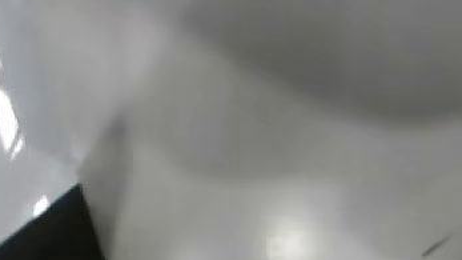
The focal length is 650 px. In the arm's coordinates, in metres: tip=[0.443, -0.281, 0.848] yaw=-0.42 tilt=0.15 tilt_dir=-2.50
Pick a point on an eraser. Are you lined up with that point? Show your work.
Eraser: pixel (278, 162)
Going straight down, the gripper lands at: (300, 219)
Offset right in the picture: about -0.002 m
Offset up in the picture: about 0.025 m
Picture right, in the arm's axes = (cos(yaw), sin(yaw)) = (cos(-0.42), sin(-0.42)) = (0.913, -0.408)
Picture up, in the arm's axes = (-sin(yaw), cos(yaw)) = (0.408, 0.913)
Move = offset right * picture right + offset up * picture up = -0.002 * (0.913, -0.408) + 0.025 * (0.408, 0.913) = (0.008, 0.024) m
Goal = tip + move = (0.443, -0.281) + (0.008, 0.024) = (0.451, -0.257) m
Length of the move = sqrt(0.008^2 + 0.024^2) = 0.025 m
Lined up (within 0.02 m)? 0.025 >= 0.02, so no
